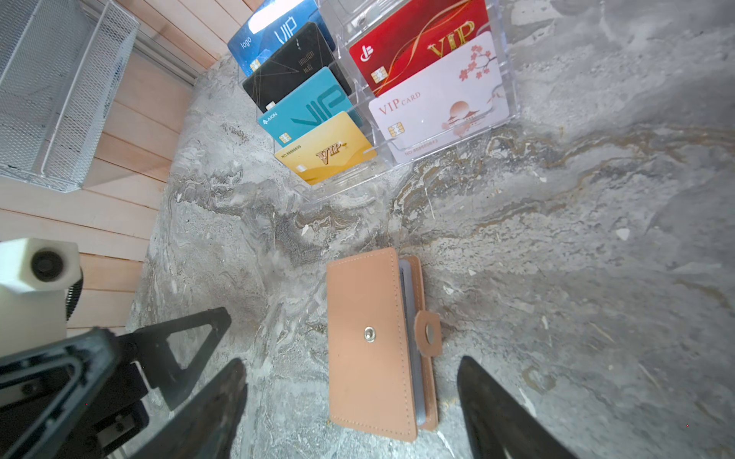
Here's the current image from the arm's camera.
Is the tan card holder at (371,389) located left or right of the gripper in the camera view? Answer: Right.
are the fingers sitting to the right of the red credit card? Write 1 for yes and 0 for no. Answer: 0
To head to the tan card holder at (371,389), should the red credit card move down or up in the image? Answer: Down.
